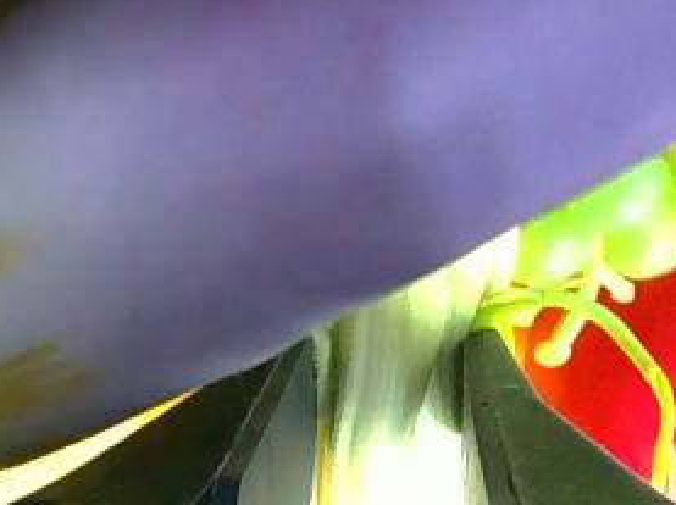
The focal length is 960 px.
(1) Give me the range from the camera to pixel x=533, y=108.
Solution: approximately 8.5 cm
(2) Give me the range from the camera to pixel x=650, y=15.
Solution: approximately 8.3 cm
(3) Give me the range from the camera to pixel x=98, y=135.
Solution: approximately 8.0 cm
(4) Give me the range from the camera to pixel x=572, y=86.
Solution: approximately 8.5 cm
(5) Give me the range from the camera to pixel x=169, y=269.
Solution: approximately 8.5 cm
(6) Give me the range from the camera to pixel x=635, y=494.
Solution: approximately 7.9 cm
